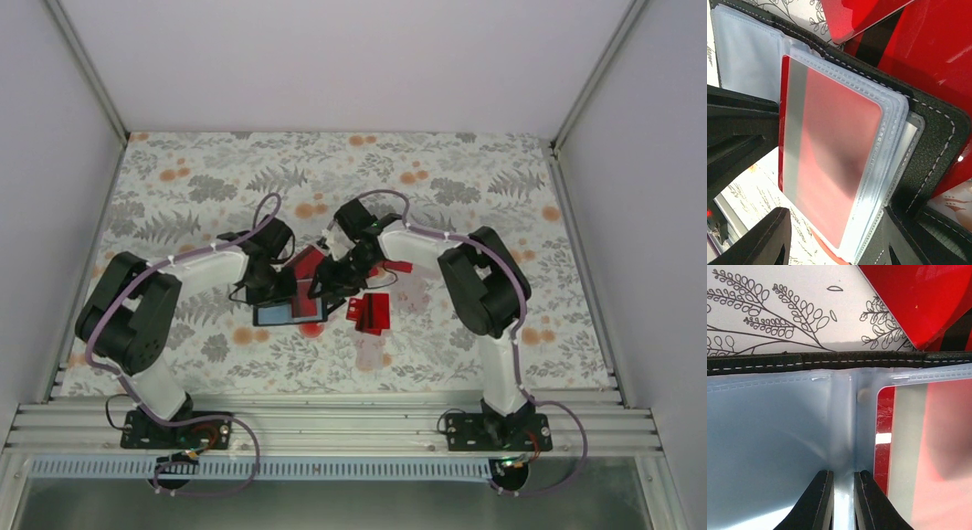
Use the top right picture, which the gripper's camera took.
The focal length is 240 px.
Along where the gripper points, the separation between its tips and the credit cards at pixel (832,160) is 1.6 centimeters.
